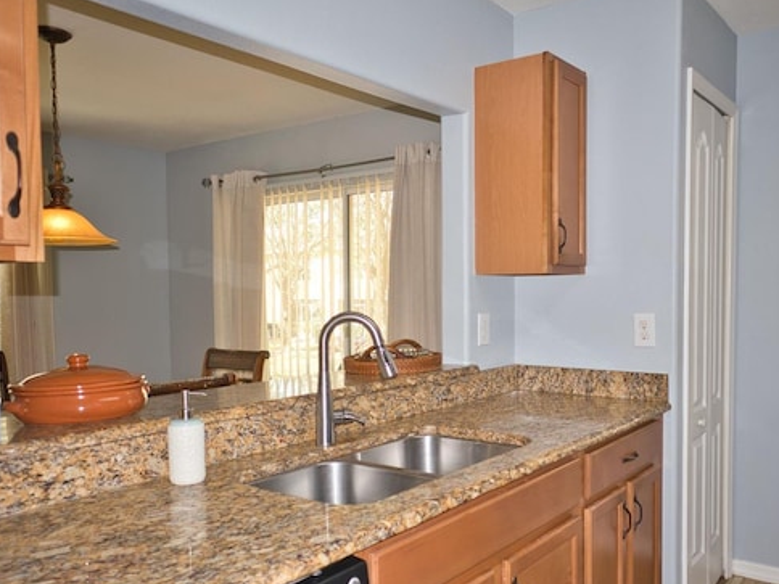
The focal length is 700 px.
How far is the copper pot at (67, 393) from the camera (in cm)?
152.4
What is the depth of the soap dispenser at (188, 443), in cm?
151.0
